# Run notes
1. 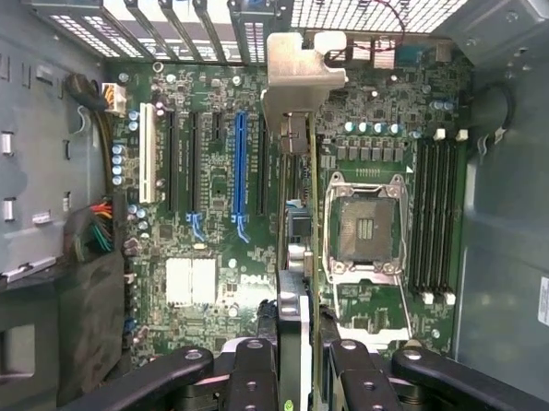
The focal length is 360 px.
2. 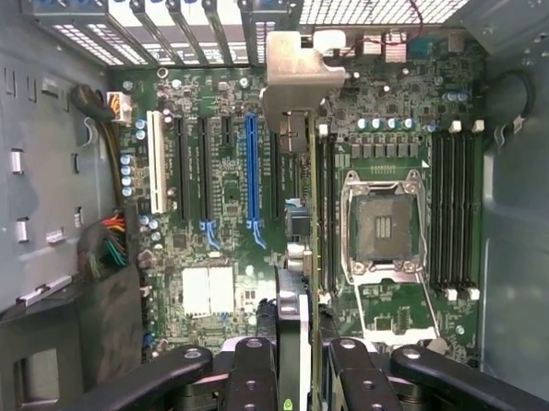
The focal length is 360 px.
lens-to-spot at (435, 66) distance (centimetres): 31
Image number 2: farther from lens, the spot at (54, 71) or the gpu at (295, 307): spot at (54, 71)
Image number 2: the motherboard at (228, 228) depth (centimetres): 32
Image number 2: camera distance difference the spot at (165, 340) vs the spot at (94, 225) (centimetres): 7
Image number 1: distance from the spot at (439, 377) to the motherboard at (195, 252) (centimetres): 27
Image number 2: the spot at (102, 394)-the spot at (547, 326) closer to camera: spot at (102, 394)
